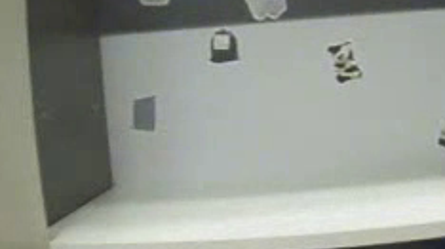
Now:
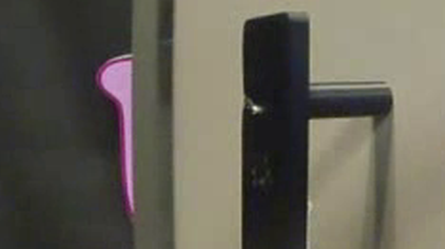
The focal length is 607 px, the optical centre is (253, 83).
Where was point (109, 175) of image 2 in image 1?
hidden
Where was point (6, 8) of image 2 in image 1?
out of view
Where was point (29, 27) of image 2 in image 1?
out of view
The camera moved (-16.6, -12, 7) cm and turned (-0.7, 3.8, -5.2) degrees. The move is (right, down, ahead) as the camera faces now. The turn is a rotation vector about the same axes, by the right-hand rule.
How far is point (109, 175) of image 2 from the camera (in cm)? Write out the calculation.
Same point in image 1: hidden, so can't triangulate
Depth by eye: about 69.2 cm
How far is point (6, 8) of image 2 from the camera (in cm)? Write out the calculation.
Same point in image 1: out of view, so can't triangulate
Depth by eye: about 67.6 cm
